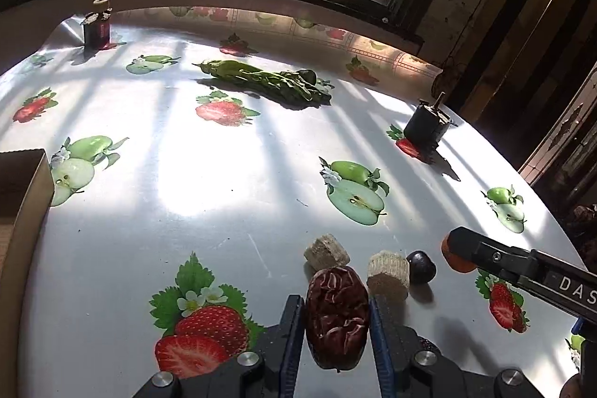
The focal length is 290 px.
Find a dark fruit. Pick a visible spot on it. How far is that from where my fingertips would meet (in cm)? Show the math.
Where the fingertips would meet: at (336, 302), depth ≈ 13.1 cm
Dark fruit: at (422, 270), depth ≈ 21.3 cm
Ahead = object depth - fingertip depth = 21.3 - 13.1 = 8.2 cm
Right of the fingertips ≈ 6.6 cm
Down from the fingertips ≈ -0.2 cm
Straight-line distance = √(ahead² + right² + down²) = √(8.2² + 6.6² + (-0.2)²) = 10.5 cm
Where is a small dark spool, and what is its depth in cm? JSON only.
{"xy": [428, 124], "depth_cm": 38.4}
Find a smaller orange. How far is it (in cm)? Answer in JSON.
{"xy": [454, 259], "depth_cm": 18.5}
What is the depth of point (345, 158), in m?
0.306
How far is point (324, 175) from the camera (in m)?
0.270
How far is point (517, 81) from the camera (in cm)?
101.9
